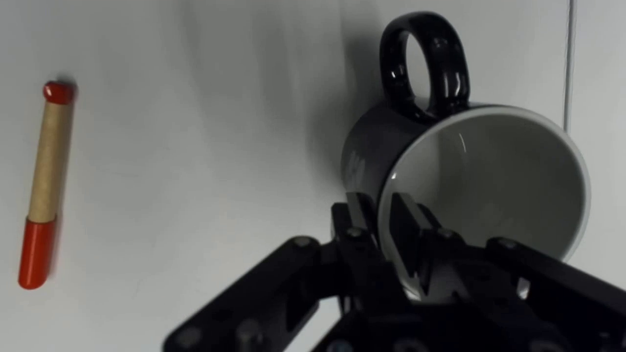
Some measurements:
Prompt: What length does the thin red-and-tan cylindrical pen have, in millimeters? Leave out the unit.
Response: 136

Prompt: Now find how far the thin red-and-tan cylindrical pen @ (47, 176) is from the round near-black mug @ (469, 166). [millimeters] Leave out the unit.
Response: 258

